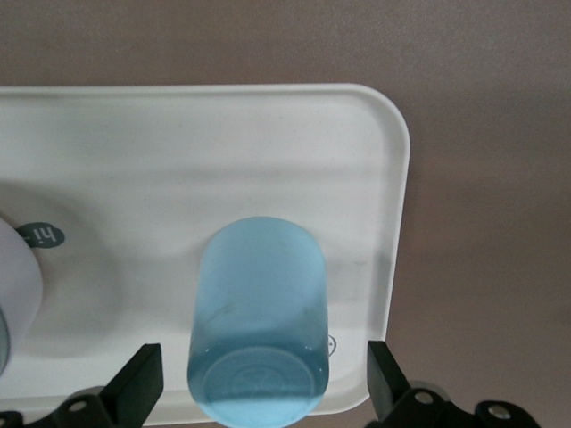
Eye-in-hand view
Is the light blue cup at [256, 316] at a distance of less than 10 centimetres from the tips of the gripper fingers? yes
